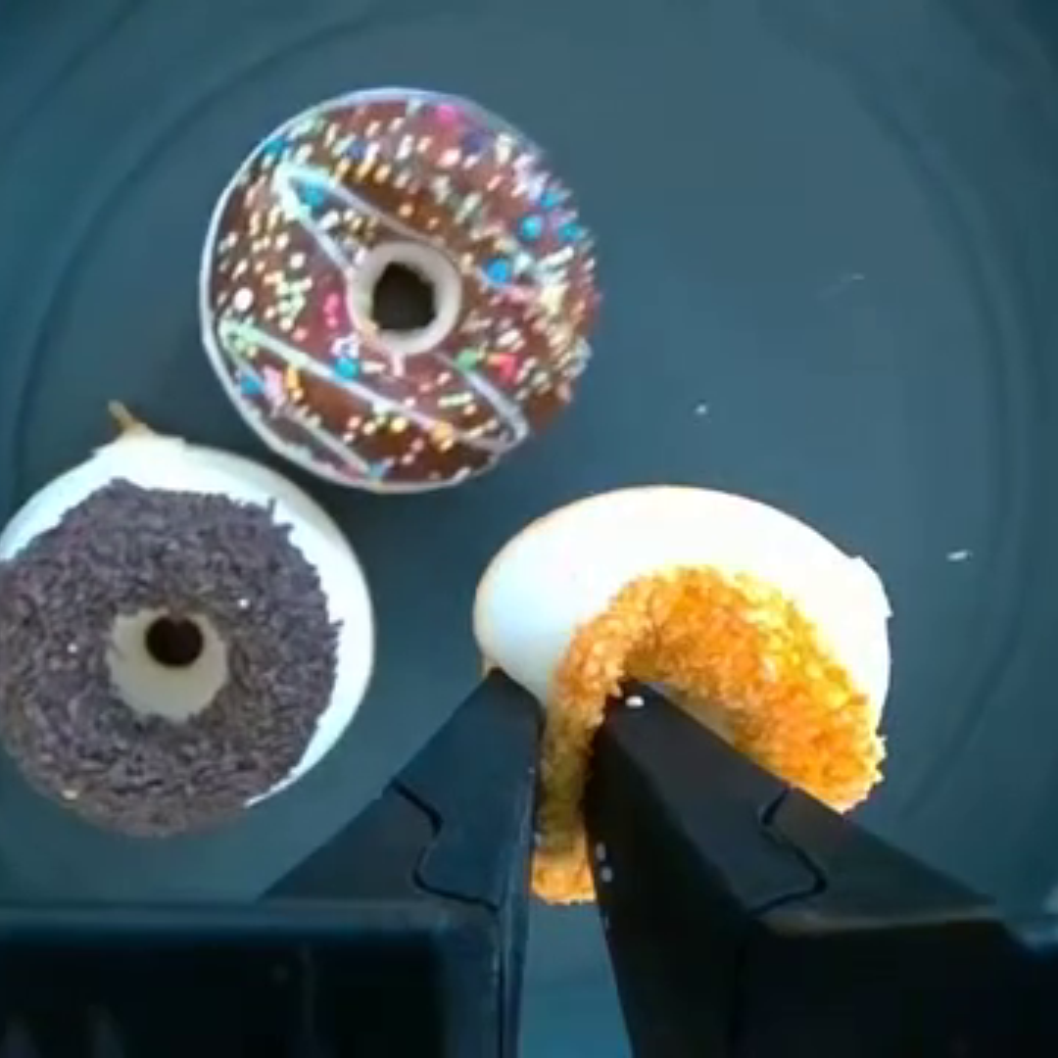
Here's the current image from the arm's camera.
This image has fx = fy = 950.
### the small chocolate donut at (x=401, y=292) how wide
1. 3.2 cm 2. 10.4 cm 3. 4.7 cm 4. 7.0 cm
3

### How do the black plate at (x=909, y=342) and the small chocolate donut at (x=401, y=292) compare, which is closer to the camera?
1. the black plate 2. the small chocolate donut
2

